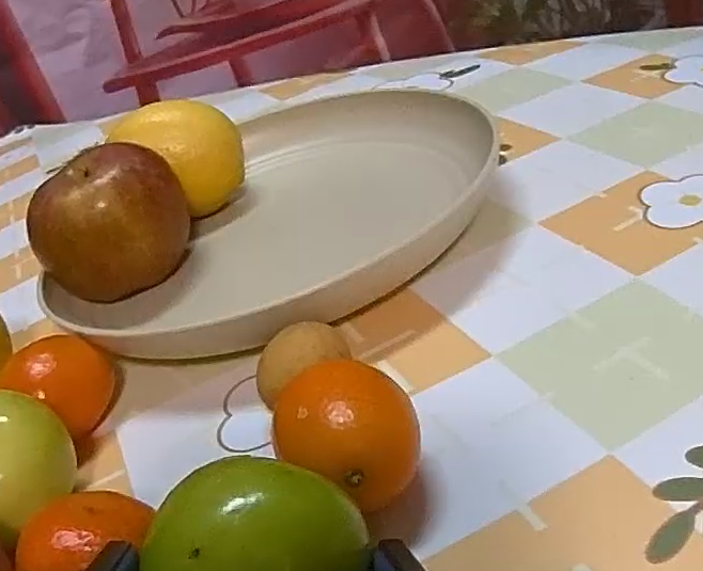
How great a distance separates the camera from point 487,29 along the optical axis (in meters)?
1.110

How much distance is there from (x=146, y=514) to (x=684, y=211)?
0.674 ft

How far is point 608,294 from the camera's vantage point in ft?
0.786

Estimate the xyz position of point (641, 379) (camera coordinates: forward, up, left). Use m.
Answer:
(0.203, -0.023, -0.078)

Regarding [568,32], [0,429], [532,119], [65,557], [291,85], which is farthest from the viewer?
[568,32]

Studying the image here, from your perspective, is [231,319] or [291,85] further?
[291,85]

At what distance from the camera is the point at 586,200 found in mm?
292

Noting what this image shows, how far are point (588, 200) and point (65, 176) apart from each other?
205 millimetres

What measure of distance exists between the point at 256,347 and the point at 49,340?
7.1cm

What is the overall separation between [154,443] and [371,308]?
8.5 centimetres

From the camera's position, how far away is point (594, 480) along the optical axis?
0.587 feet

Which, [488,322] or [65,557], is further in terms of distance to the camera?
[488,322]

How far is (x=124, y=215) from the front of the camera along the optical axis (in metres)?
0.296

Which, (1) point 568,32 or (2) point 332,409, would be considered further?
(1) point 568,32

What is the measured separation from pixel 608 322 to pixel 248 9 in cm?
86.3

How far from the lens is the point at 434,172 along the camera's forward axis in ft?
1.098

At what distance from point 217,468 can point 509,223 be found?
0.185 metres

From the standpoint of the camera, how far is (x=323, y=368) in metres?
0.191

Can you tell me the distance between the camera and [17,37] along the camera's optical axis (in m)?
0.885

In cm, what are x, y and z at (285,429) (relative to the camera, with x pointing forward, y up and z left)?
(18.5, -3.4, 1.5)

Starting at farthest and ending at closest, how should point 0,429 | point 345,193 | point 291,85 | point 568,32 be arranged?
point 568,32 > point 291,85 > point 345,193 > point 0,429

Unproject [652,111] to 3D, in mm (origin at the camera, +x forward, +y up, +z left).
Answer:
(348, 83, -141)

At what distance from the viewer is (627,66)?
404mm
